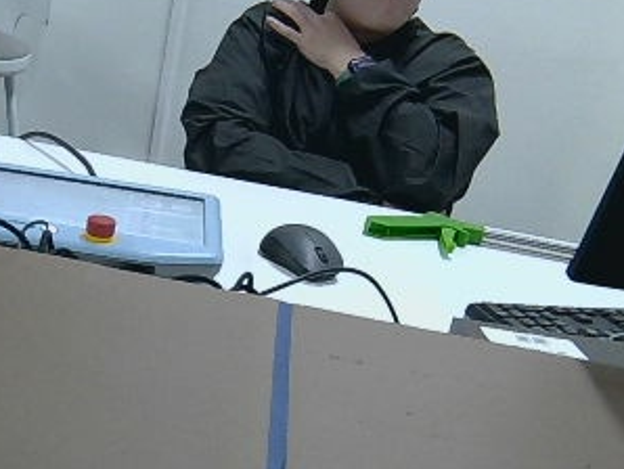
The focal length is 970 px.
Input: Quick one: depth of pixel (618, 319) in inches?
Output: Around 42.4 inches
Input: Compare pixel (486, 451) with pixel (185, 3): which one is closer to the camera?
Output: Pixel (486, 451)
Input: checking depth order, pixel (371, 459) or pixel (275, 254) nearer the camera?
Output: Pixel (371, 459)
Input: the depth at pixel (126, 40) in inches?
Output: Around 99.2 inches
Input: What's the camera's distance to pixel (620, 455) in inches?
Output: Around 22.7 inches
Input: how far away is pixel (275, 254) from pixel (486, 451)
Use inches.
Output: Around 21.4 inches
